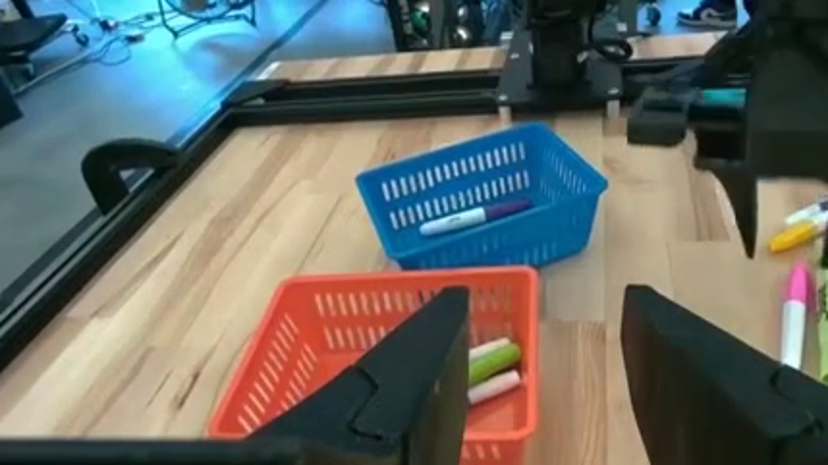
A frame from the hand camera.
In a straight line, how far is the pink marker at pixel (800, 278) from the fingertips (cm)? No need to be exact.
33 cm.

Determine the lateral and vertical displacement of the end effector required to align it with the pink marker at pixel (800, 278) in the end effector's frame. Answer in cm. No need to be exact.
Right: 18 cm; down: 12 cm.

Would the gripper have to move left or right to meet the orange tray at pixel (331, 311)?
Left.

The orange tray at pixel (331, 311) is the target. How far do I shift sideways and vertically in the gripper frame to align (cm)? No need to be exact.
Left: 11 cm; down: 13 cm.

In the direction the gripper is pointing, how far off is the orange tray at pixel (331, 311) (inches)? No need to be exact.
9 in.

